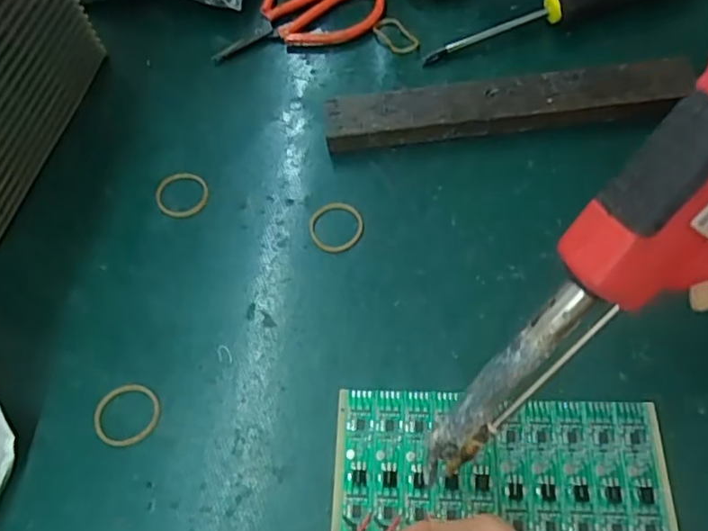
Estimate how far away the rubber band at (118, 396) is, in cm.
29.3
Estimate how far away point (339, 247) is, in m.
0.334
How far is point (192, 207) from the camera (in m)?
0.352
